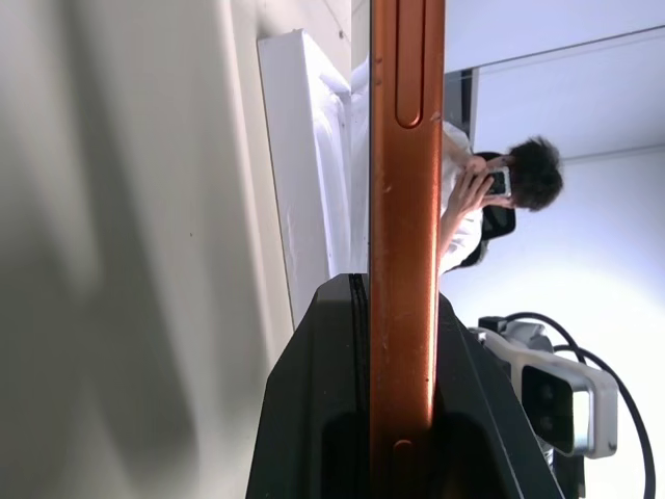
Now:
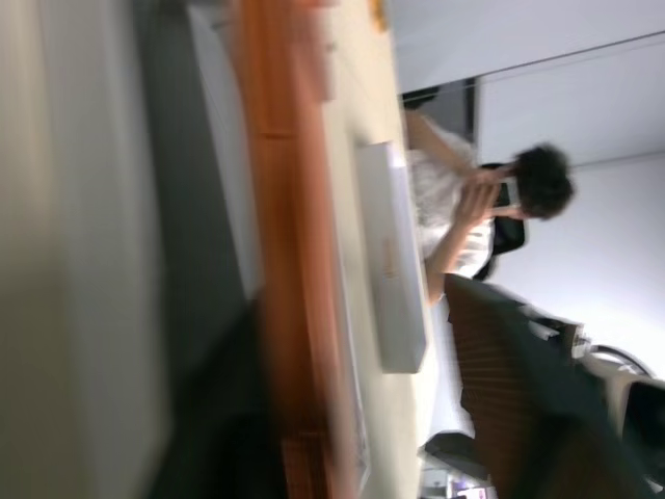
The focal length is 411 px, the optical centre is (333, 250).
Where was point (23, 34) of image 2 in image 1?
[205, 21]
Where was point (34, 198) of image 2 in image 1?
[210, 106]
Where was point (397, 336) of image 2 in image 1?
hidden
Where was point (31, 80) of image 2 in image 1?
[208, 45]
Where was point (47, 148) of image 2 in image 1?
[213, 82]
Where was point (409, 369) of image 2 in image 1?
hidden
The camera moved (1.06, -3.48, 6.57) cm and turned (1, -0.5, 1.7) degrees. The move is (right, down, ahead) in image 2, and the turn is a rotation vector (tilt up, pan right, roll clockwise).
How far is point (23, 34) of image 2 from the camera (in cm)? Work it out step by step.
In image 1: (205, 21)
Lens distortion: too large to triangulate
Depth ≈ 7.0 cm
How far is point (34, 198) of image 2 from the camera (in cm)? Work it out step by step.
In image 1: (210, 106)
Lens distortion: small
Corrected for the turn = (210, 106) rotated by (-1, 0.5, -1.7) degrees = (211, 118)
Parallax in x = 211 − 34 = 177 px
Pixels from centre = 211 − 333 = -122 px
Depth = (focal length × move right − pixels from centre × move ahead) ÷ parallax = (411 × 1.06 − (-122) × 6.57) ÷ 177 = (435.66 − (-801.54)) ÷ 177 = 1237.2 ÷ 177 = 7.0 cm
